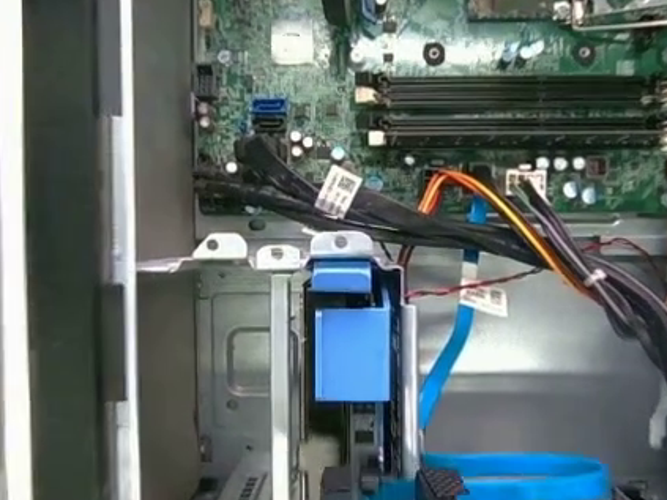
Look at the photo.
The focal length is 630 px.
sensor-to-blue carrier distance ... 6.9 in
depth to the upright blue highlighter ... No upright blue highlighter in this image
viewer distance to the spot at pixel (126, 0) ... 6.6 in
